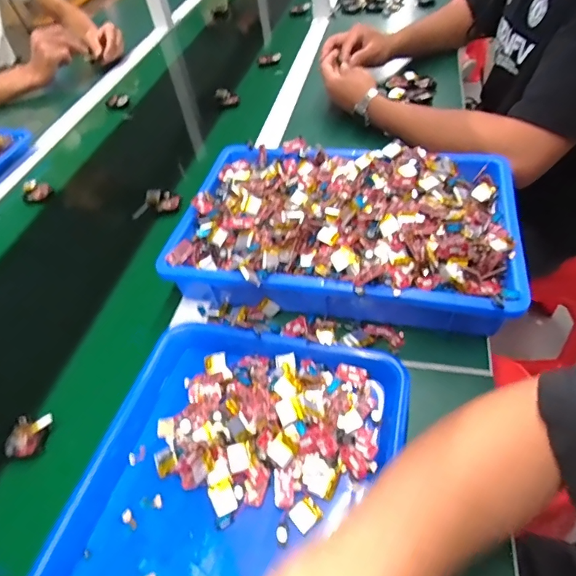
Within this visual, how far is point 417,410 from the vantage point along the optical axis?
1.581ft

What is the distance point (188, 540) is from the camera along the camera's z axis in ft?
1.12

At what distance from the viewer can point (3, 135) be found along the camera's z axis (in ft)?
2.57

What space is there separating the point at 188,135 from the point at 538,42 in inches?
39.00

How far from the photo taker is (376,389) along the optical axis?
398 mm

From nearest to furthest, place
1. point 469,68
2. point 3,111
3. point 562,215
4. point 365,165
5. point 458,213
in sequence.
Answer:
point 458,213 < point 365,165 < point 562,215 < point 3,111 < point 469,68

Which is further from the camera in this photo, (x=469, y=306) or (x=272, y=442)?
(x=469, y=306)

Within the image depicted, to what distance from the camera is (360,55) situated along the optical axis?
73.4cm

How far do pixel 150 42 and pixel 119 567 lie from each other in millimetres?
1162

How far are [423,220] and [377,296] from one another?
9.2 centimetres

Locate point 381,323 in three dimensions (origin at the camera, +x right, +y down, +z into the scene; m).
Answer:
(0.098, 0.037, 0.459)

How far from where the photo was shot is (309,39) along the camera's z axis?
1.04m

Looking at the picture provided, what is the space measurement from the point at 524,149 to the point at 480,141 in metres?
0.06

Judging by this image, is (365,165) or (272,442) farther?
(365,165)

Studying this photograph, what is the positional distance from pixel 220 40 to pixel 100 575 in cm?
233.0

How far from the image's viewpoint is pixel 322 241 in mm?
475

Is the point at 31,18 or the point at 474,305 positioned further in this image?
the point at 31,18

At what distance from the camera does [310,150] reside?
0.58 meters

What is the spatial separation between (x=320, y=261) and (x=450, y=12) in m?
0.66

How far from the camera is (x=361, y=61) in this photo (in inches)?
29.29

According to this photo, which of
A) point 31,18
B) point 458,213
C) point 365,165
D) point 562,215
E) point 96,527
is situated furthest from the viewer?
point 31,18

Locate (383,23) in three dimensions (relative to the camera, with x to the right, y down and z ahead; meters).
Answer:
(0.228, -0.634, 1.055)

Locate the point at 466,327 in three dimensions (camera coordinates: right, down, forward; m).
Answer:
(0.174, 0.038, 0.431)
